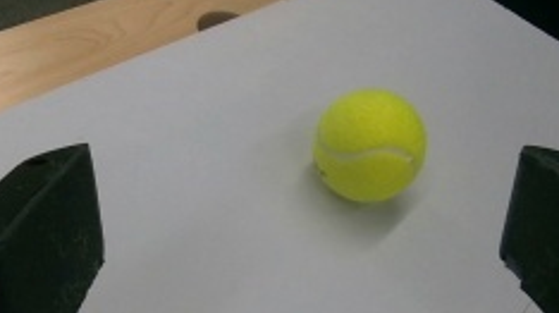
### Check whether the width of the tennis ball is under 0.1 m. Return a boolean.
True

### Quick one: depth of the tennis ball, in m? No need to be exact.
0.28 m

